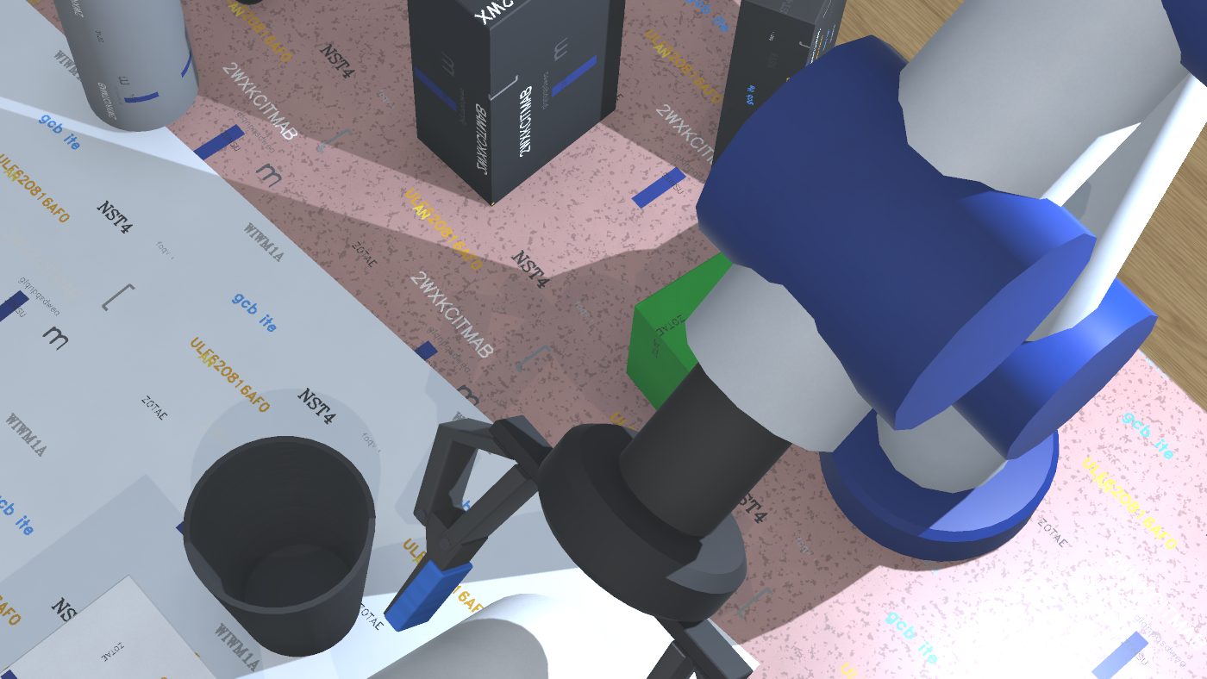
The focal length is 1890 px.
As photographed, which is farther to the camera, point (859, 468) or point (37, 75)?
point (37, 75)

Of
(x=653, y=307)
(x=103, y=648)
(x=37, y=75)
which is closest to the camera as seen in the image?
(x=103, y=648)

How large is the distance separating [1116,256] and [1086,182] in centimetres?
6.6

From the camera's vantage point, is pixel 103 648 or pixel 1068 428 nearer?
pixel 103 648

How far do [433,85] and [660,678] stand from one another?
423 millimetres

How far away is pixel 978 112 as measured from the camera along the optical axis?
0.589 meters

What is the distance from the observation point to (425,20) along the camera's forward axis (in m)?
0.948

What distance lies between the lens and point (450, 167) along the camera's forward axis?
3.448 feet

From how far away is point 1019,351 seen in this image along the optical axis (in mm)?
793

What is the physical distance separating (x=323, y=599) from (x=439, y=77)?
29.5cm

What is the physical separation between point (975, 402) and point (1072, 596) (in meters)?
0.187

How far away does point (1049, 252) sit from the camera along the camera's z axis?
583 mm

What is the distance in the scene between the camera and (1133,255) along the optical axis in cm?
200.3

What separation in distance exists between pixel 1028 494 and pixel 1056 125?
0.388m

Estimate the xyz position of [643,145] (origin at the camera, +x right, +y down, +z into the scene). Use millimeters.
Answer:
(23, -110, 1066)

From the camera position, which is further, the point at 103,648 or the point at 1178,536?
the point at 1178,536

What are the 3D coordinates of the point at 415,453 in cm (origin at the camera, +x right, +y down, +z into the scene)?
(-9.6, 5.9, 97.2)

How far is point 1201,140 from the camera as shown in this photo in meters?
2.075

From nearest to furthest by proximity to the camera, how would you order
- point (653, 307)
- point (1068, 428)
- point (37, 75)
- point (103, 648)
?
1. point (103, 648)
2. point (653, 307)
3. point (1068, 428)
4. point (37, 75)

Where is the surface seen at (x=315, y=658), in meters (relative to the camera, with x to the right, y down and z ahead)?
(-0.140, 0.155, 0.919)

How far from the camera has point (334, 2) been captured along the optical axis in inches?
43.36

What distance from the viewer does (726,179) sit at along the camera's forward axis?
616 millimetres

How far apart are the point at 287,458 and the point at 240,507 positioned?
1.51 inches
